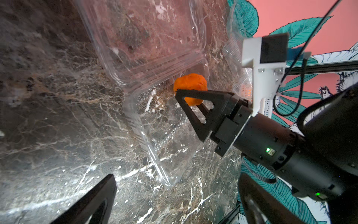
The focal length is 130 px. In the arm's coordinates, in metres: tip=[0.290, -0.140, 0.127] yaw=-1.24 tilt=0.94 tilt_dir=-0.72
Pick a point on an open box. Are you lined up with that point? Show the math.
Open box: pixel (166, 148)
Spot straight below the gripper: (112, 146)
Offset right in the image ~ 0.099 m
Offset up in the image ~ -0.029 m
Image right, in the arm's axes = (cos(yaw), sin(yaw)) = (cos(-1.24), sin(-1.24)) = (0.325, -0.946)
Image up, in the arm's axes = (-sin(yaw), cos(yaw)) = (0.946, 0.325)
Move = offset right * image right + offset up * image up = 0.099 * (0.325, -0.946) + (-0.029) * (0.946, 0.325) = (0.005, -0.103) m
Target = tip + move = (0.290, -0.140) + (0.005, -0.103) = (0.295, -0.243) m
Distance to move = sqrt(0.005**2 + (-0.103)**2) = 0.103 m
Lined up (within 0.02 m)? 0.103 >= 0.02, so no
